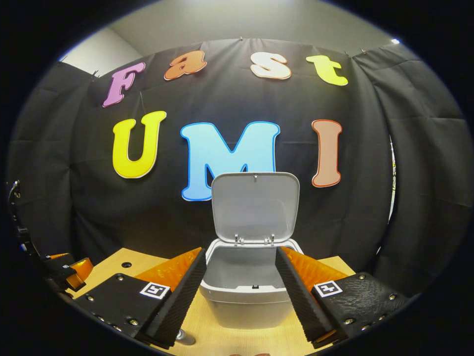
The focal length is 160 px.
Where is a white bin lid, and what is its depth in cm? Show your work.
Pixel: (255, 196)
Edges: (212, 207), (297, 207)
Apparent size = 297 - 212 = 85 px
Physical size ~ 18.5 cm
Distance = focal length * physical size / apparent size = 160 * 18.5 / 85 = 34.8 cm
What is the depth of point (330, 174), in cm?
52.2
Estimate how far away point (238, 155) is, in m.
0.510
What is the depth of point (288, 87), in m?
0.506
